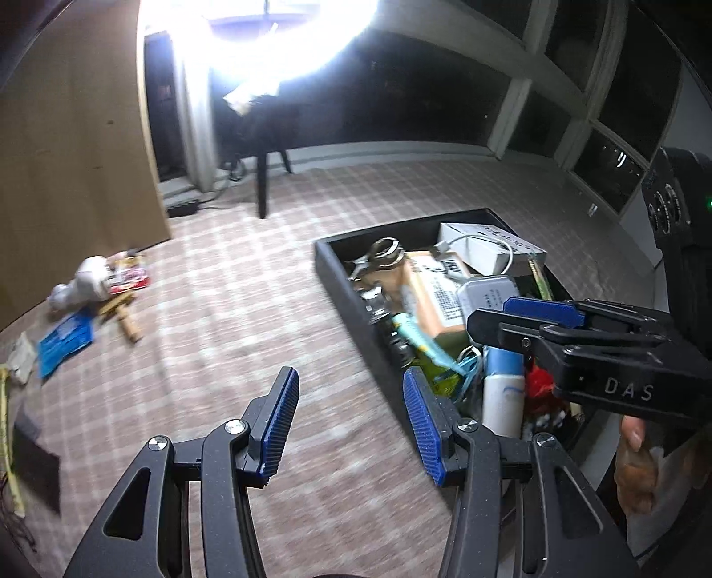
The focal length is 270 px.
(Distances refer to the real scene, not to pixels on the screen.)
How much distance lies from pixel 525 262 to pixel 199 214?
0.486m

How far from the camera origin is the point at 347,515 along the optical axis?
18.2cm

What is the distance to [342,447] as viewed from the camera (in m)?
0.220

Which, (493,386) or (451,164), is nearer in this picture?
(493,386)

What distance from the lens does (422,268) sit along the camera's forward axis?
29.3 cm

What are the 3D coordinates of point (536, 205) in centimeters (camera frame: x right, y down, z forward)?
(50.6, -26.4, 59.0)

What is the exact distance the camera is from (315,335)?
28.4cm

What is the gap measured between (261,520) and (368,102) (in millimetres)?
709

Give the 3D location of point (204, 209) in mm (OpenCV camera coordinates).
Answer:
(-241, -152, 387)

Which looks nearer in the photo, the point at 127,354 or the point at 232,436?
the point at 232,436

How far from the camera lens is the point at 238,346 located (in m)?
0.264

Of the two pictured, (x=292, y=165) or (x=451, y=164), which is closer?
(x=292, y=165)

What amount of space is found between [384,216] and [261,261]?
210 millimetres

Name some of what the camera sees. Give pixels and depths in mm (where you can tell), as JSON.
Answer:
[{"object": "red wrapper", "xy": [129, 278], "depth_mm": 283}, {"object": "blue packet", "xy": [66, 338]}, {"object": "checked cloth", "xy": [231, 311], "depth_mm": 286}, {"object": "wooden clip", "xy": [127, 322], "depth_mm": 241}]

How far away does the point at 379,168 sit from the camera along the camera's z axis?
52.8 cm

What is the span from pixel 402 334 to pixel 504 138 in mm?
865

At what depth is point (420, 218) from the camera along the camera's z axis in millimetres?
357

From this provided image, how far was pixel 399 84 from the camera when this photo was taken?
471 mm
